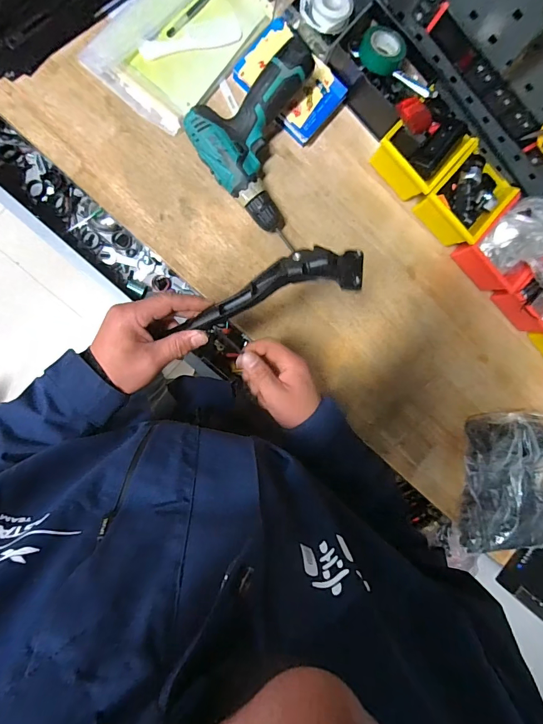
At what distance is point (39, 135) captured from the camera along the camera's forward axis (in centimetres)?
51.6

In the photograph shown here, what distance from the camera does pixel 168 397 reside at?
46.4cm

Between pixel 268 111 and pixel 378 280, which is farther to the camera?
pixel 378 280

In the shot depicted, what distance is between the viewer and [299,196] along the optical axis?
23.46 inches

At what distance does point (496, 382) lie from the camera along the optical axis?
26.72 inches

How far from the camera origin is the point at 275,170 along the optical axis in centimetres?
58.5

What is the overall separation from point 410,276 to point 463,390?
8.85 inches

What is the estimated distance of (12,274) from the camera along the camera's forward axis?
134.0 centimetres

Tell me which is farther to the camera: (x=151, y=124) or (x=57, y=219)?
(x=57, y=219)

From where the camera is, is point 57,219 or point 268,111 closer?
point 268,111

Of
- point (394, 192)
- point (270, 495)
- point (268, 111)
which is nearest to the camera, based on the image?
point (270, 495)

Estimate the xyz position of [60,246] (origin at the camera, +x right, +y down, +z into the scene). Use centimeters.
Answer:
(-32.2, -17.7, 58.1)

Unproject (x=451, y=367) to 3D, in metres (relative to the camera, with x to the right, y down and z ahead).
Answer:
(0.317, 0.009, 0.668)

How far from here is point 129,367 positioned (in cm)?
37.7

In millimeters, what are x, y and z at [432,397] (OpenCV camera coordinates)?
(279, 61, 658)

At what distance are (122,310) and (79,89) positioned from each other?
37.5cm

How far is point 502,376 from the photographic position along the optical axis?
2.234 feet

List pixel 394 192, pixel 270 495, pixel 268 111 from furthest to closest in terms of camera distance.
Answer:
pixel 394 192 → pixel 268 111 → pixel 270 495

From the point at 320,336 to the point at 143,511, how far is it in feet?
1.399

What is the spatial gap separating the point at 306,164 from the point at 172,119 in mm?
208

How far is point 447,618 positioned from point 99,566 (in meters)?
0.236

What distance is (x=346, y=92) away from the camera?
1.866 ft

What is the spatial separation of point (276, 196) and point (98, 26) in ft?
1.054
